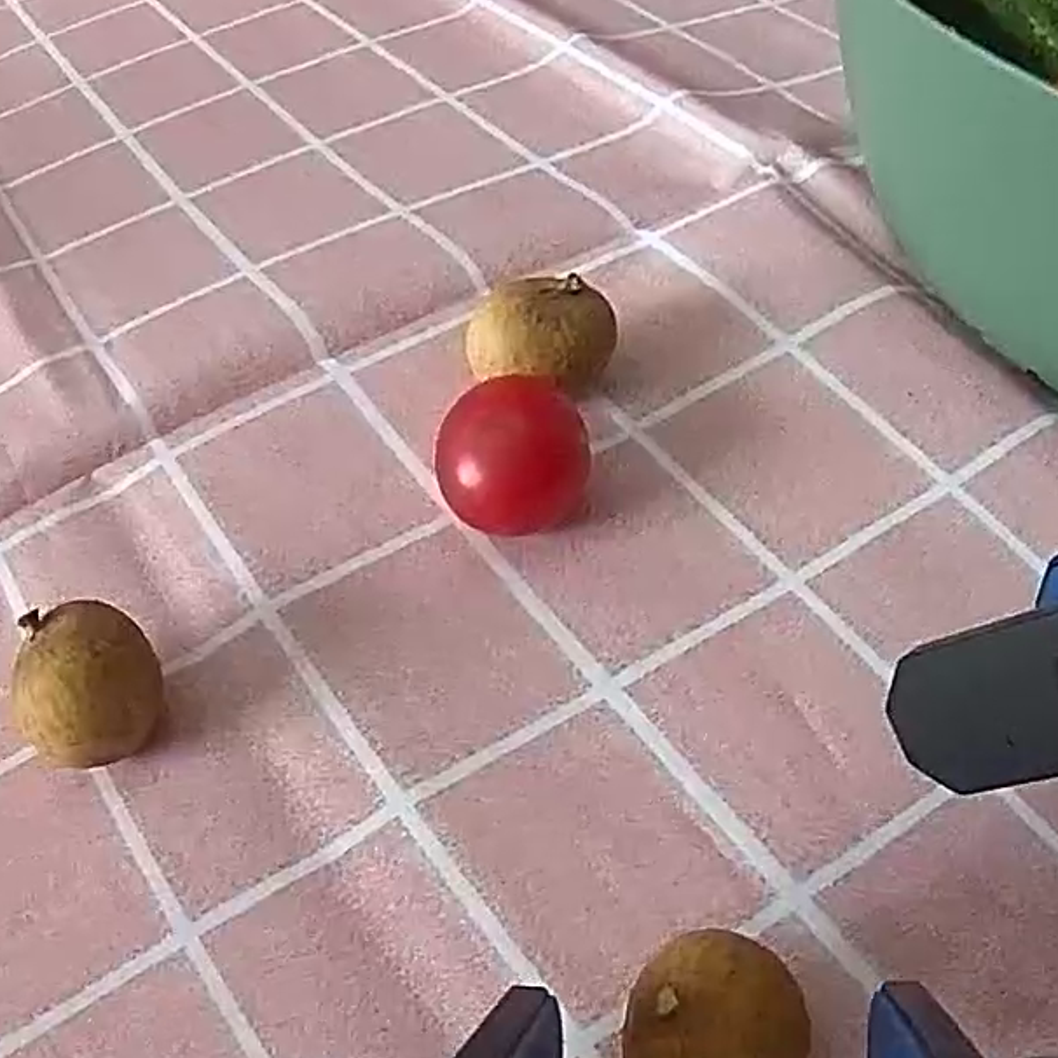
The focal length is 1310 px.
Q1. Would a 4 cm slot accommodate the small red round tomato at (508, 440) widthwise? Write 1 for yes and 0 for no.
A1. 1

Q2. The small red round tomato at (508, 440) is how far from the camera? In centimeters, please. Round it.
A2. Approx. 21 cm

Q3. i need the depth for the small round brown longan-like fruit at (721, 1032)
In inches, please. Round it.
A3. Approx. 6 in

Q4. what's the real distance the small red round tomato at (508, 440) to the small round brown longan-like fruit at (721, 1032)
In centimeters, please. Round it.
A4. Approx. 11 cm

